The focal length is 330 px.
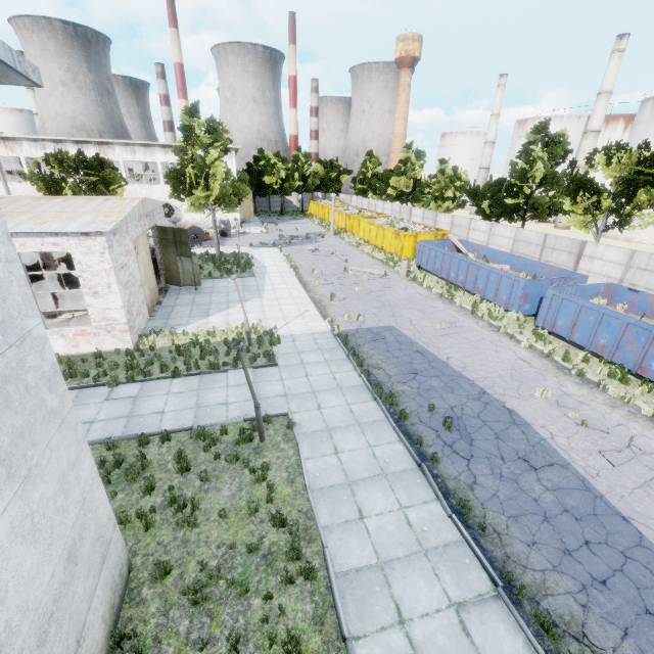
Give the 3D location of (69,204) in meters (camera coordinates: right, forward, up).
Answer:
(-11.87, 15.10, 5.64)

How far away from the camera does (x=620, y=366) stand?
1353 cm

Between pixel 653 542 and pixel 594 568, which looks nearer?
pixel 594 568

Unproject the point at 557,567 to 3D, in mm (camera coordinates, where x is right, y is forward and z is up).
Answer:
(4715, 6691, -4924)

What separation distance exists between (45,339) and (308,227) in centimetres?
4673

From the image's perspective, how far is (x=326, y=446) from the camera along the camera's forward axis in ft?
31.2

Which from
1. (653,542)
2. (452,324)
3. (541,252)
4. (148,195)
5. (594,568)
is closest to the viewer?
(594,568)

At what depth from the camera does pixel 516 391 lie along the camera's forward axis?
40.1 feet

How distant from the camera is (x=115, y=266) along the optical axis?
13234 millimetres

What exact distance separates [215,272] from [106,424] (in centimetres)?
1723

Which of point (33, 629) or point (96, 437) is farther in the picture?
point (96, 437)

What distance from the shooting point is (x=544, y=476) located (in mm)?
8742

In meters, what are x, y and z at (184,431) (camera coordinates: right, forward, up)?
(-4.30, 9.87, -3.16)

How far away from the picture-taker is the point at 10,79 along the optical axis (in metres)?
3.43

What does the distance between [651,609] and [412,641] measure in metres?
4.61

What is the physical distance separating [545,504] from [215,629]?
303 inches

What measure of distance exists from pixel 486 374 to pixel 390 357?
3.88 m

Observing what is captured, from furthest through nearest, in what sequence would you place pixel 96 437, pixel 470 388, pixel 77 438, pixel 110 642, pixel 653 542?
pixel 470 388 → pixel 96 437 → pixel 653 542 → pixel 110 642 → pixel 77 438

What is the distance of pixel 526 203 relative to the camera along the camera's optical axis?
95.4 feet

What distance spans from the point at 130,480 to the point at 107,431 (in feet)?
8.16

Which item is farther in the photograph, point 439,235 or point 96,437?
point 439,235

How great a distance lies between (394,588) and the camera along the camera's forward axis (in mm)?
6277

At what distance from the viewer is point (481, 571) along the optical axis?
6.58 m
